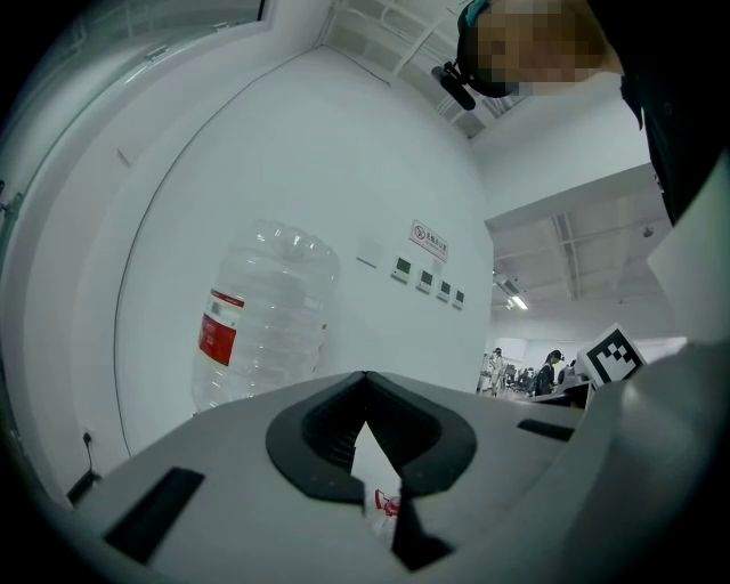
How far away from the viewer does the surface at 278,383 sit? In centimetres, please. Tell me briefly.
About 23.9cm from the camera.

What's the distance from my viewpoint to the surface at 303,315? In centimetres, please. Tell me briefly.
Somewhere near 27.0cm.

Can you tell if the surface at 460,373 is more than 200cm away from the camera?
Nope

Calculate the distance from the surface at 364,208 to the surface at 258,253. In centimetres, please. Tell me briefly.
About 50.2cm, straight-line.

